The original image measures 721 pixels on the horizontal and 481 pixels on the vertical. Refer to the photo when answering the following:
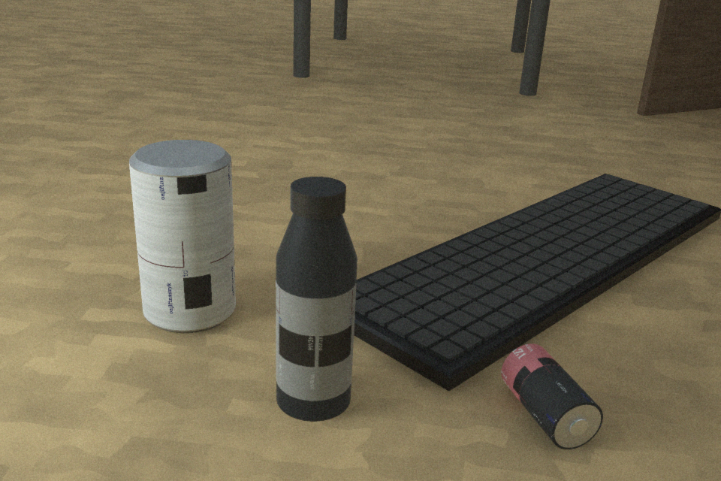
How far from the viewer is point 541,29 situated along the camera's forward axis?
1.151 meters

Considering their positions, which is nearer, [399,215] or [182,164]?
[182,164]

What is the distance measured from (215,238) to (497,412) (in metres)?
0.213

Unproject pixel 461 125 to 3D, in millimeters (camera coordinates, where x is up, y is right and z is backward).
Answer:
(160, 140, -1021)

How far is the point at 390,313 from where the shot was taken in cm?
51.7

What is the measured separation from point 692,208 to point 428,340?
0.384 metres

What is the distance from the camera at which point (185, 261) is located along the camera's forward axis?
1.591 ft

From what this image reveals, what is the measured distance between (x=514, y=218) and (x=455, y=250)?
0.099 metres

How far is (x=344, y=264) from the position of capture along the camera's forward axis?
0.398 meters

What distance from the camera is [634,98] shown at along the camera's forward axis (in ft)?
3.985

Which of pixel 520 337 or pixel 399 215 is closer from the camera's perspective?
pixel 520 337

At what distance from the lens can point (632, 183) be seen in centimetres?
78.6

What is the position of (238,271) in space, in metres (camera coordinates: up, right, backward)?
(-0.025, -0.100, -0.599)

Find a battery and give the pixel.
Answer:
[552, 397]

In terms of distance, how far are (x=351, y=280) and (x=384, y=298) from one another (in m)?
0.132

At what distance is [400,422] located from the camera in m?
0.436

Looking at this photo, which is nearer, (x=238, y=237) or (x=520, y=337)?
(x=520, y=337)

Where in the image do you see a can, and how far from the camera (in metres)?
[184,234], 0.477 metres

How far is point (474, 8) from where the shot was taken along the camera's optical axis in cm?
214.2
